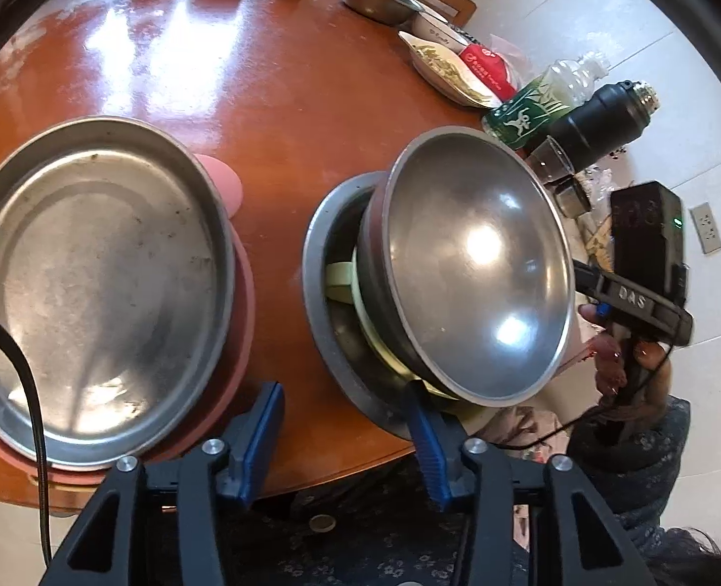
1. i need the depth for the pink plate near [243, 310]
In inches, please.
4.4
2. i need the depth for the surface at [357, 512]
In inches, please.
9.3
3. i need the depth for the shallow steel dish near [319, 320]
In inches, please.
4.5
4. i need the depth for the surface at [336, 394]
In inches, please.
6.0
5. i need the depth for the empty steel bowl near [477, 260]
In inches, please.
5.3
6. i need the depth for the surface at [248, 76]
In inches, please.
7.6
